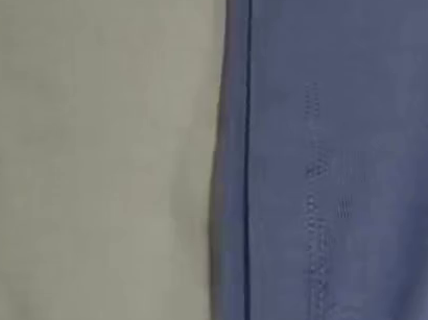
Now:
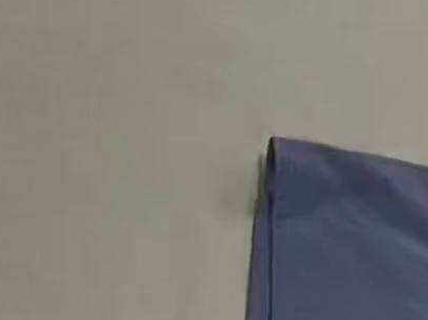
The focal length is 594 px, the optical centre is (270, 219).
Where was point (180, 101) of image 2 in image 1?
out of view
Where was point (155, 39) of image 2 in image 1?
out of view
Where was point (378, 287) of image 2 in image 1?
out of view
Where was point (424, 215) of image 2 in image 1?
out of view
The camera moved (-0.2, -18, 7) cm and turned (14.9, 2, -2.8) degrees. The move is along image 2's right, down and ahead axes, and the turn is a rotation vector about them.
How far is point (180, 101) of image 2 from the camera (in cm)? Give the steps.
In image 1: out of view, so can't triangulate
Depth by eye: about 32.8 cm
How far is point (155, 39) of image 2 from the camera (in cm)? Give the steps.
In image 1: out of view, so can't triangulate
Depth by eye: about 37.2 cm
